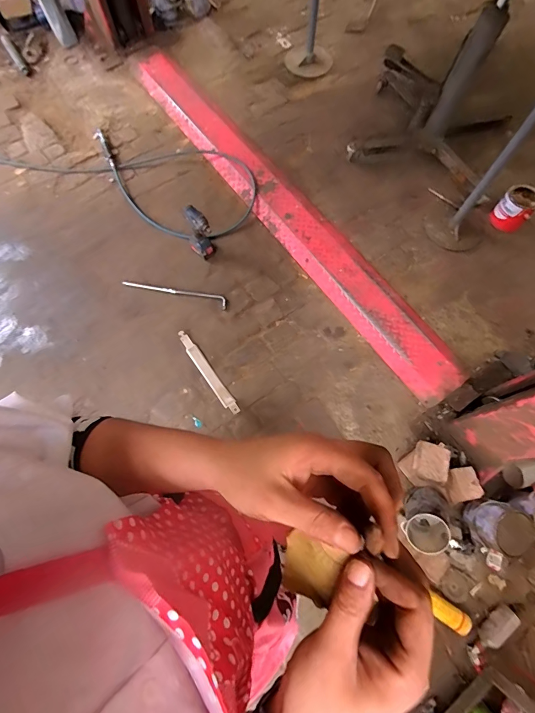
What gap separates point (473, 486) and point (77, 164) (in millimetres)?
2352

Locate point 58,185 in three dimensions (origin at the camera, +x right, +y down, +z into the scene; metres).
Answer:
(-1.070, -0.875, 1.871)

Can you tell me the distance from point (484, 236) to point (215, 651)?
6.736 ft

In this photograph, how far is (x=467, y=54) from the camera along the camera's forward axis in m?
1.51

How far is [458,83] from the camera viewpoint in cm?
160.3

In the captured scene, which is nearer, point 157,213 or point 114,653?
point 114,653

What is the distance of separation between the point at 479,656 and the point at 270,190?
206.8cm

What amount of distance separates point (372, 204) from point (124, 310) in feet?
4.38

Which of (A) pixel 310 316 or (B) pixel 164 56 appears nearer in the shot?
(A) pixel 310 316

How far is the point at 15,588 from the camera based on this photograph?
191 millimetres

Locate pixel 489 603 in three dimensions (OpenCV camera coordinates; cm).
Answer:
(78.7, 87.6, 129.7)

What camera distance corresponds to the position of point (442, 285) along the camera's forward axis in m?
1.74

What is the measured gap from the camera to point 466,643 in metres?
1.22

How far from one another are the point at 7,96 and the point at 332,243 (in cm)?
208.1

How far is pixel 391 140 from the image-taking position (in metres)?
1.89

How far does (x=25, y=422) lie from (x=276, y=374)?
1290mm

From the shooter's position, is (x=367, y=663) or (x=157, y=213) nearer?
(x=367, y=663)

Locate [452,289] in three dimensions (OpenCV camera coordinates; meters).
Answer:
(0.874, -0.316, 1.720)

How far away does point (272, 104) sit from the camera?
2.11 m

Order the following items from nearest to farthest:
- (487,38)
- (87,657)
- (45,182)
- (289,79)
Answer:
(87,657) < (487,38) < (45,182) < (289,79)

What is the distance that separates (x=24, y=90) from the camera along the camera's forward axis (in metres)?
2.11

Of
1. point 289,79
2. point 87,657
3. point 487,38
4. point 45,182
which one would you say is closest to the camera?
point 87,657

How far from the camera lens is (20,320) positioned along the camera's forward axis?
159.5cm
